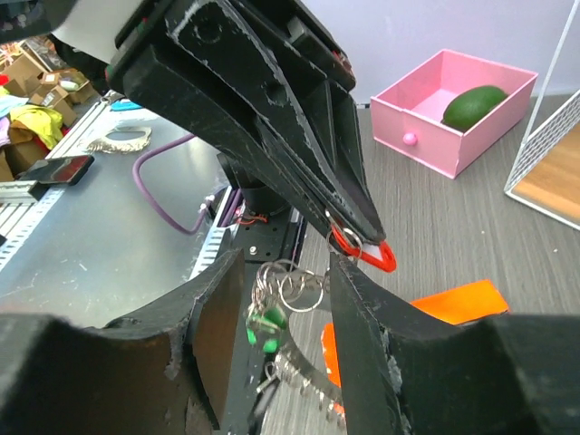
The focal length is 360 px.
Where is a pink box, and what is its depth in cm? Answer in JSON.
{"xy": [423, 85], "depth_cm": 56.6}
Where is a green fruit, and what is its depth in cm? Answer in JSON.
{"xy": [469, 106], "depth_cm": 47.1}
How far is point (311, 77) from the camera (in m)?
0.163
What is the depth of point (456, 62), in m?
0.544
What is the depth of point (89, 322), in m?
0.449
